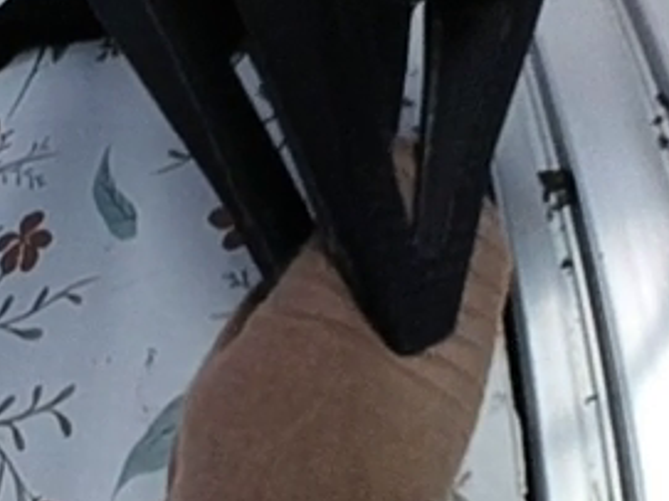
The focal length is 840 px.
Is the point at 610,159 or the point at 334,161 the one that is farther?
the point at 610,159

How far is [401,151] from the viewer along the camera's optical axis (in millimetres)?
152

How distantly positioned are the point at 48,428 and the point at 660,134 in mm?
158

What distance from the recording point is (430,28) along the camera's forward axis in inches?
5.78

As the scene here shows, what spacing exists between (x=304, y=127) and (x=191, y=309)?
84 millimetres

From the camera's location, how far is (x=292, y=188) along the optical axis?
5.87 inches

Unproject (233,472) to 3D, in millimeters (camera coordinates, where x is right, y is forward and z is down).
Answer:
(-15, 125, 34)

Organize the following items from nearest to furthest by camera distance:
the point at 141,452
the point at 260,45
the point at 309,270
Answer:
1. the point at 260,45
2. the point at 309,270
3. the point at 141,452

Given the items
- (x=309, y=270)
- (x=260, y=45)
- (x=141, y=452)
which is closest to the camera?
(x=260, y=45)

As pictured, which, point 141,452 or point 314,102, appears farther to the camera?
point 141,452

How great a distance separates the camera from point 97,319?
199 millimetres

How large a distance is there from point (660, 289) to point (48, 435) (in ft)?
0.458

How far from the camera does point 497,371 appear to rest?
170 millimetres

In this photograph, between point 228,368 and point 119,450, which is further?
point 119,450

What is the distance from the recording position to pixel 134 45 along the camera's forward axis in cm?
14.0

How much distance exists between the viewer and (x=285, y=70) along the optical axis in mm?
118

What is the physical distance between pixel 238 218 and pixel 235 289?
5.0 centimetres

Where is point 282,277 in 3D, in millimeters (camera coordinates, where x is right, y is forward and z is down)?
(-9, 143, 5)

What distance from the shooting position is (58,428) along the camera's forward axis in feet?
0.614

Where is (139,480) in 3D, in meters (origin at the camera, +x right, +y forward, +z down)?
(-0.041, 0.177, 0.051)

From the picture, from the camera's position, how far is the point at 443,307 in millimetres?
142

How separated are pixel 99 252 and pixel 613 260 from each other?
12.4 cm

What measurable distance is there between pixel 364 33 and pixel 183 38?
0.116 feet
